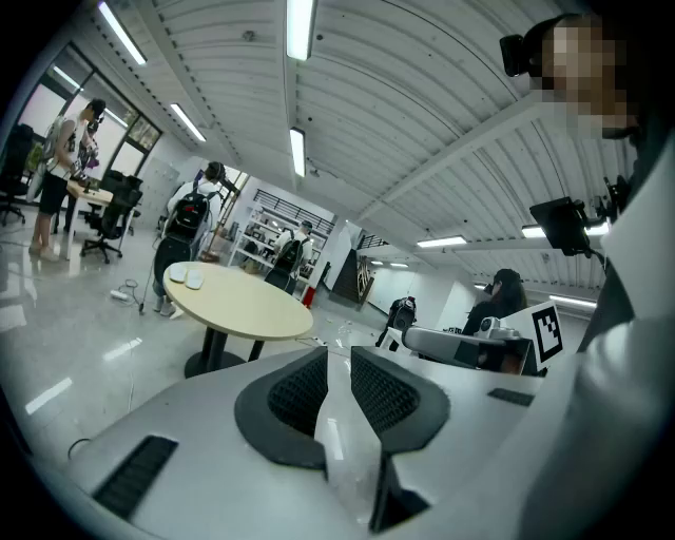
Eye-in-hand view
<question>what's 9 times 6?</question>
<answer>54</answer>
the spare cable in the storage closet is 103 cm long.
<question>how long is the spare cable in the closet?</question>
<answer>the spare cable is 103 cm long.</answer>
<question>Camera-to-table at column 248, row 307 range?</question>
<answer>Roughly 2.6 ft.</answer>
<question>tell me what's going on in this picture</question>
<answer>a wide fisheye view past a gripper shows a bright indoor room with several people, some wearing backpacks, and a round table.</answer>
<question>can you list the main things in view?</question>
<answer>gripper, round table, people, office chairs, shelves, ceiling lights</answer>
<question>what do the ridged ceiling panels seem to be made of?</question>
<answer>they look like they're made of corrugated metal.</answer>
